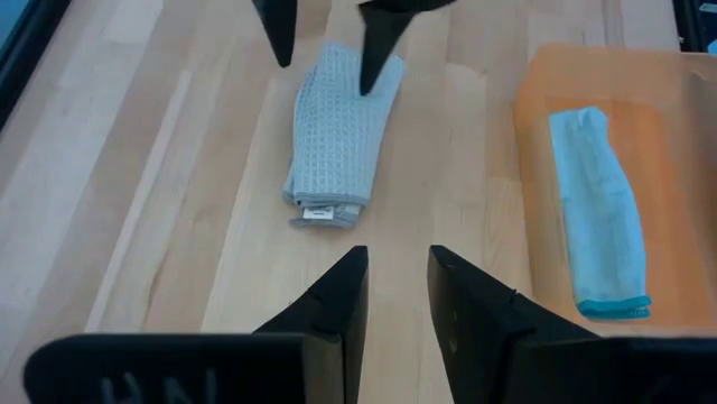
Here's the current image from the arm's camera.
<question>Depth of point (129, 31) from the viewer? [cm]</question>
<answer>40.4 cm</answer>
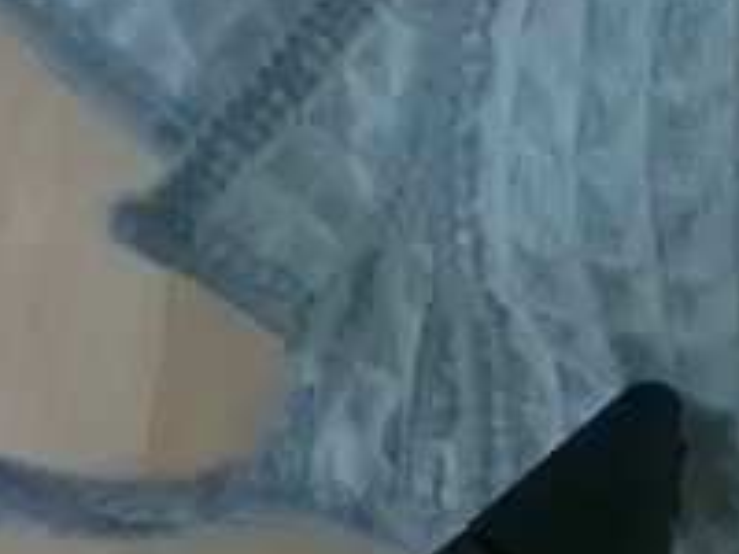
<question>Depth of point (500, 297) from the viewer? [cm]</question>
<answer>11.8 cm</answer>
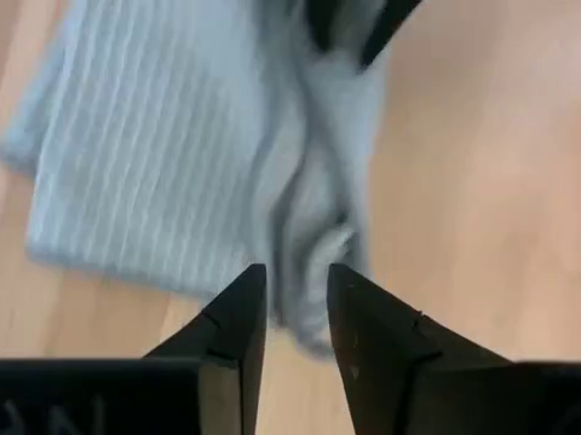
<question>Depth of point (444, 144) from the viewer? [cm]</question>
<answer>21.6 cm</answer>
